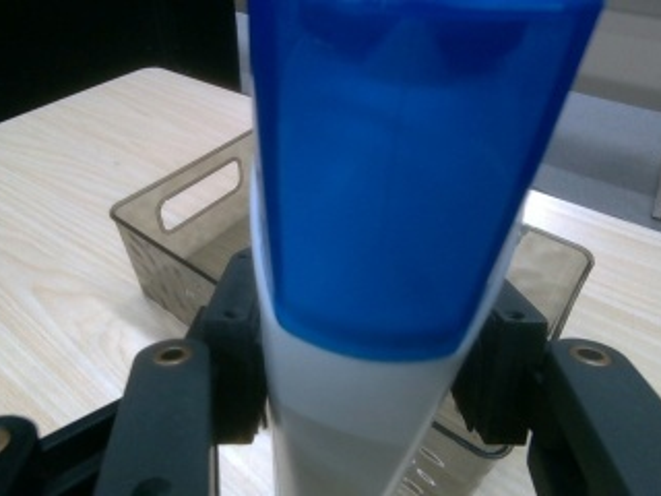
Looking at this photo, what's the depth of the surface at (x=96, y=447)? 6.2cm
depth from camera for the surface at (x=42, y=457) 5.7cm
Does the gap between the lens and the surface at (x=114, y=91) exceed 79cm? Nope
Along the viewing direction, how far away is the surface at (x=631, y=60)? 141.6cm
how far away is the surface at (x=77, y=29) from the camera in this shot 115.4cm
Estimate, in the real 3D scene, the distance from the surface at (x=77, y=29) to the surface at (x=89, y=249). 108.2cm
